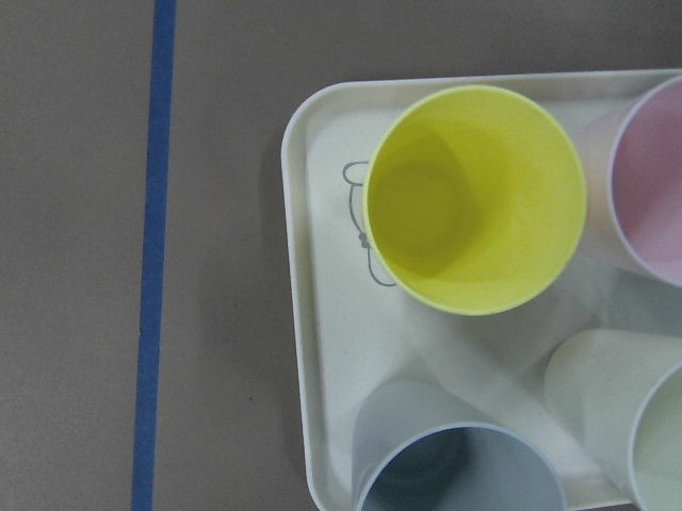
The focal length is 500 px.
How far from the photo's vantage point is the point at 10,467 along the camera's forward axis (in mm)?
236

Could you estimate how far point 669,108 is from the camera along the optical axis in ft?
0.656

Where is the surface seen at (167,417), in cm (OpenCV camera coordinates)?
(-8.5, 7.8, 24.3)

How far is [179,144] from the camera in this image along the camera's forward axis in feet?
0.775

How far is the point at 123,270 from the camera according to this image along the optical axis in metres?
0.237

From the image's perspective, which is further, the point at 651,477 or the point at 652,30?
the point at 652,30

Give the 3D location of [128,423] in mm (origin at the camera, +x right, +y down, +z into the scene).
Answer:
(-104, 80, 241)

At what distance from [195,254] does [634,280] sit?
8.93 inches

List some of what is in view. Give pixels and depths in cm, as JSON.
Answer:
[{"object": "yellow cup", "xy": [473, 198], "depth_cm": 23.7}, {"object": "grey cup", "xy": [458, 467], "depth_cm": 24.4}]

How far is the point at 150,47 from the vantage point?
0.232 m

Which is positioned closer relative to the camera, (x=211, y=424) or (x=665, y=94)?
(x=665, y=94)

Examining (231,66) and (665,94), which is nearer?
(665,94)

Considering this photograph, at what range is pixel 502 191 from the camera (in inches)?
8.43

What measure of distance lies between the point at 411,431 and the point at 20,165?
0.211m

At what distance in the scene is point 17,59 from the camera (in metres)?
0.226

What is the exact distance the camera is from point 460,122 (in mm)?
192

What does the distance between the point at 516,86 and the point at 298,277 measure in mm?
141

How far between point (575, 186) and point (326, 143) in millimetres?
117
